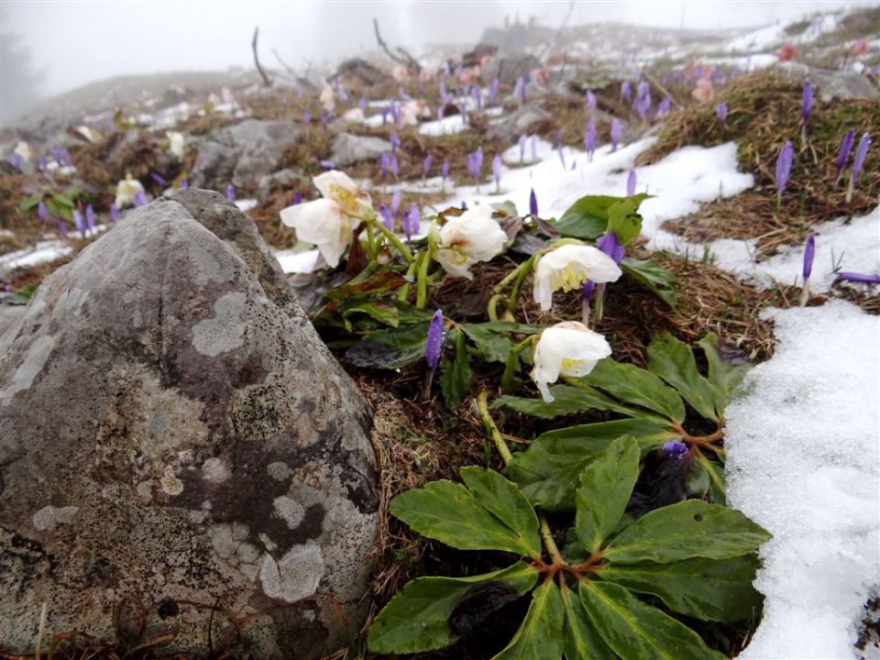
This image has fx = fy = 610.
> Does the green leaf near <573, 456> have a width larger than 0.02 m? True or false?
True.
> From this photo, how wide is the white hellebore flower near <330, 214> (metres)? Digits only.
0.061
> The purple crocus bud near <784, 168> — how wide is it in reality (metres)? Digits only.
0.014
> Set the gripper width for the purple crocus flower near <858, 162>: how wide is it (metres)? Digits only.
0.011
